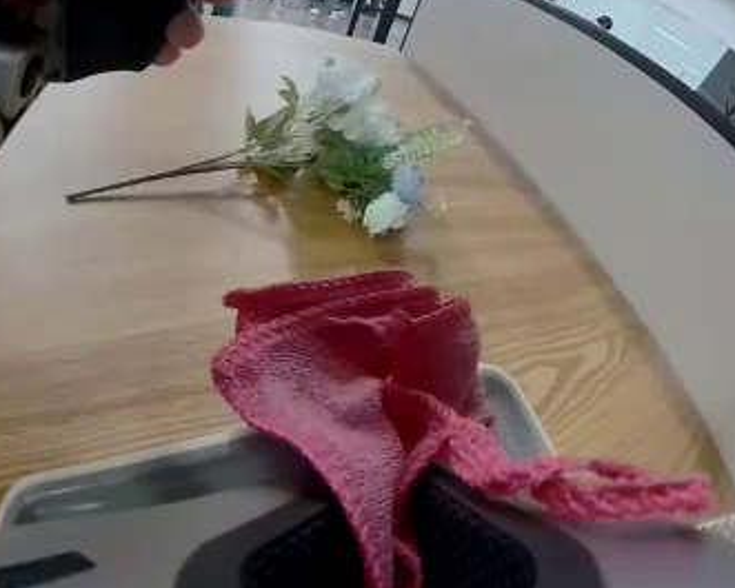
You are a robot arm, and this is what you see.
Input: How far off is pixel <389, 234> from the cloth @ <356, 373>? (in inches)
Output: 8.3
